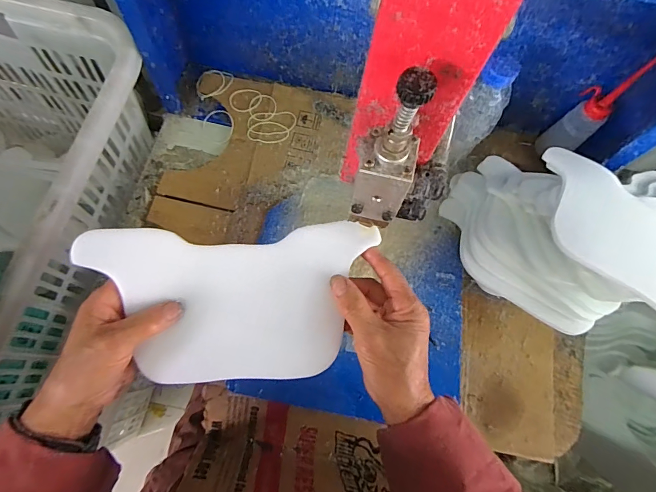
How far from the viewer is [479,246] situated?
1.627ft

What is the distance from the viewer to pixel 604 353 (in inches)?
30.87

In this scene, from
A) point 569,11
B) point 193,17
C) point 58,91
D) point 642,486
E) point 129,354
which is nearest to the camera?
point 129,354

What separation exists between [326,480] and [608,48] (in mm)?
644

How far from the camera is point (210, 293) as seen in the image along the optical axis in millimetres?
336

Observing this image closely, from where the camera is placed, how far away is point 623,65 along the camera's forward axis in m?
0.510

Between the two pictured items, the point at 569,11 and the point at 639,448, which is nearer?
the point at 569,11

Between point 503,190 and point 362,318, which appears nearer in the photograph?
point 362,318

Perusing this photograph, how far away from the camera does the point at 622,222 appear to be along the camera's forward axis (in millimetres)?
452

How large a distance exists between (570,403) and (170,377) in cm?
50.8

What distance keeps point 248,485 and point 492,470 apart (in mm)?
280

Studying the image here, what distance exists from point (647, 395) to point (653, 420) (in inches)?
3.11

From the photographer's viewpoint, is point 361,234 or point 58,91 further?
point 58,91

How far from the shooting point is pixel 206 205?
55.3cm

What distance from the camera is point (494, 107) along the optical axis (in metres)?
0.500

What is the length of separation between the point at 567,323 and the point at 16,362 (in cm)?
70.1

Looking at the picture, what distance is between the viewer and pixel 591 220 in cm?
43.8

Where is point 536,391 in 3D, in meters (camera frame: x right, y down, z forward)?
(0.272, 0.192, 0.517)

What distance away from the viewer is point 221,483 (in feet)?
1.431

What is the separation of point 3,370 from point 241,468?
0.320 meters

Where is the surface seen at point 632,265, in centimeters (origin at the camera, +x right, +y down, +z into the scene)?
(33.5, 2.1, 44.1)

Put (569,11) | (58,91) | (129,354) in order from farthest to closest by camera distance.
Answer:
(58,91)
(569,11)
(129,354)

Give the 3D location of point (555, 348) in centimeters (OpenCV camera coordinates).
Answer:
(30.8, 14.0, 53.9)
